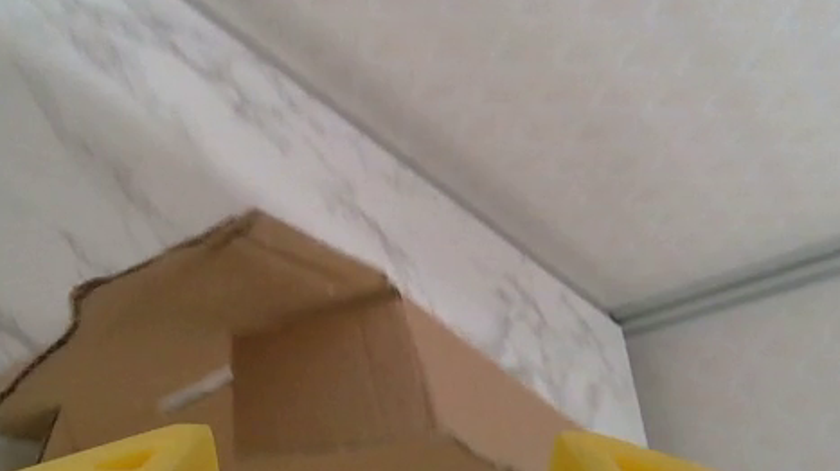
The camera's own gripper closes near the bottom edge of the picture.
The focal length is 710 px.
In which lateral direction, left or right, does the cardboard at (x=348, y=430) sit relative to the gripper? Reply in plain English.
Left, as far as I can tell.
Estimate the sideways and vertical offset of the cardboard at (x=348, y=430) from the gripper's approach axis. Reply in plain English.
Move 0.4 inches left and 2.6 inches down.
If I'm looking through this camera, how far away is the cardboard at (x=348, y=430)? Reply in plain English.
Looks like 7.5 inches.
